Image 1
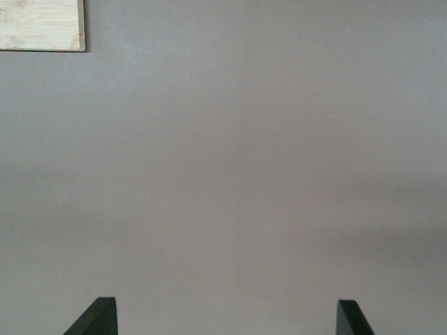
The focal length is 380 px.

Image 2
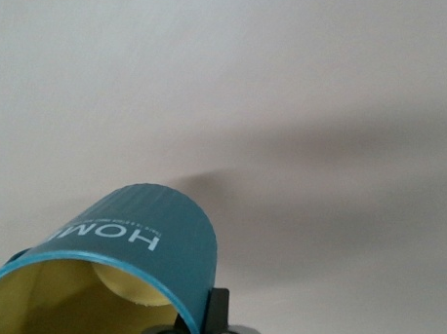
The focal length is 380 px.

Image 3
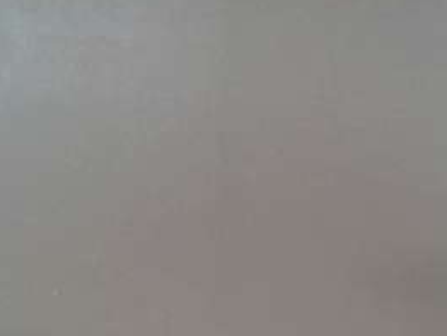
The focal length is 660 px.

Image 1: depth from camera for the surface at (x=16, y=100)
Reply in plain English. Close to 59.1 cm.
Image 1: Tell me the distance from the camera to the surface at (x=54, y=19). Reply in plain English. It's about 54.9 cm away.
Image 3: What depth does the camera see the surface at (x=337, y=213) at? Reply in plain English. 55.0 cm, roughly.
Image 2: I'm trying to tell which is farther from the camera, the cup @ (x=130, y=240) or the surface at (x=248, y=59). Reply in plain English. The surface at (x=248, y=59) is the more distant one.
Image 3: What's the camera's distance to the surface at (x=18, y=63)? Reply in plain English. Around 56.3 cm.
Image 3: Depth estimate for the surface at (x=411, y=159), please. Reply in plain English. Approximately 54.1 cm.
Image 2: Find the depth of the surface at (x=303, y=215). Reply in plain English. The camera is 28.1 cm from the surface at (x=303, y=215).
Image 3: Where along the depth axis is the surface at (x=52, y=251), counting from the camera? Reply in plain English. Roughly 57.5 cm.
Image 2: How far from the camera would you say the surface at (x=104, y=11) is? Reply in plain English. It's 25.7 cm away.
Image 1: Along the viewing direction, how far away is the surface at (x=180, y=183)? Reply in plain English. 58.2 cm from the camera.
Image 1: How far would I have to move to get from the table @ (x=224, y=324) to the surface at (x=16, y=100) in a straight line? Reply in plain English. Close to 48.1 cm.
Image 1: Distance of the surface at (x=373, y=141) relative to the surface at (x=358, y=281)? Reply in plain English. Around 22.4 cm, point to point.
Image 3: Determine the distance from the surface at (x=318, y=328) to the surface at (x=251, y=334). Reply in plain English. approx 5.8 cm
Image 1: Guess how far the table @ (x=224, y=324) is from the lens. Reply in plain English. I'd say 61.9 cm.
